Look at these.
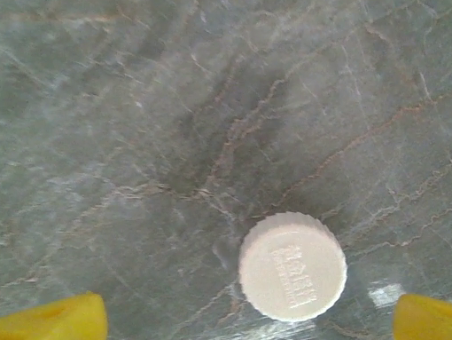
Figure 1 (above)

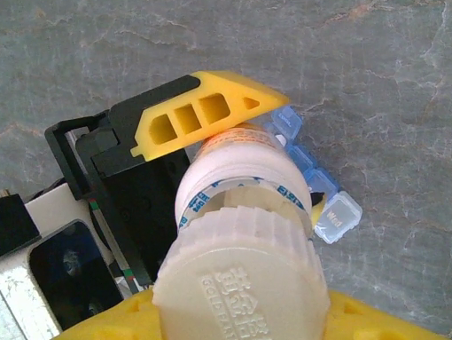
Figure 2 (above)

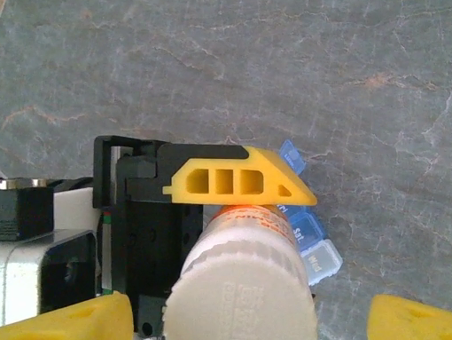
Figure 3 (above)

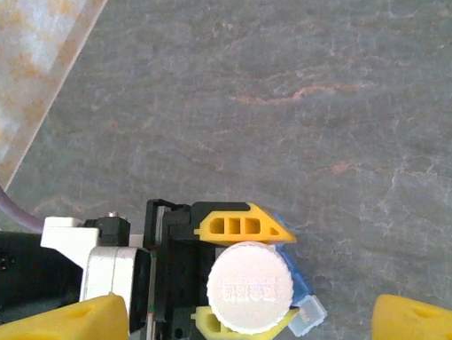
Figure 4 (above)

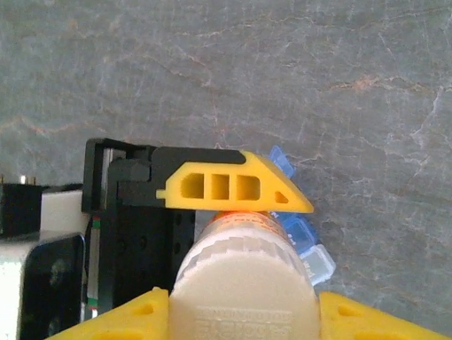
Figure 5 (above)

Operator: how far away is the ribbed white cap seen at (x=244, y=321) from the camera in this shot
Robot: about 8.5 cm
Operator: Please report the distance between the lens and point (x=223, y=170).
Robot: about 14.6 cm
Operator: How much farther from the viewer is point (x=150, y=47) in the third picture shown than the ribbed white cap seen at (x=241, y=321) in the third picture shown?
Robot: about 33.8 cm
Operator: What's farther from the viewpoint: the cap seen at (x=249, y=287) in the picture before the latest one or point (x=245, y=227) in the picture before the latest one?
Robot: point (x=245, y=227) in the picture before the latest one
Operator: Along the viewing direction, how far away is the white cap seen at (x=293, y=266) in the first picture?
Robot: about 12.8 cm
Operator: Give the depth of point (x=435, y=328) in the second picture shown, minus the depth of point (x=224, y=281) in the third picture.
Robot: 20.0 cm
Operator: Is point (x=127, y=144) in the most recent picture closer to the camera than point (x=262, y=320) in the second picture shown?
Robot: no
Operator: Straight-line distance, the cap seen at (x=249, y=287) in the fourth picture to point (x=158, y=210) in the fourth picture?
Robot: about 10.9 cm
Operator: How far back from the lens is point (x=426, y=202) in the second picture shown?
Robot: about 27.0 cm
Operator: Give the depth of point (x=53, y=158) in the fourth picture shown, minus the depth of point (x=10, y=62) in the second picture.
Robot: 15.6 cm
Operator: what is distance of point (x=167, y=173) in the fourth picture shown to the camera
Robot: about 51.3 cm
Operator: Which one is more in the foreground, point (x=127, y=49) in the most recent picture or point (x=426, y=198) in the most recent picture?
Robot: point (x=426, y=198) in the most recent picture
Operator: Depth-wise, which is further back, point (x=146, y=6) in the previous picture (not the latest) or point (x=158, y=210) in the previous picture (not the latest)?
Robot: point (x=146, y=6) in the previous picture (not the latest)
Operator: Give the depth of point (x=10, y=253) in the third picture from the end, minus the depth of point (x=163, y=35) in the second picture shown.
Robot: -26.1 cm
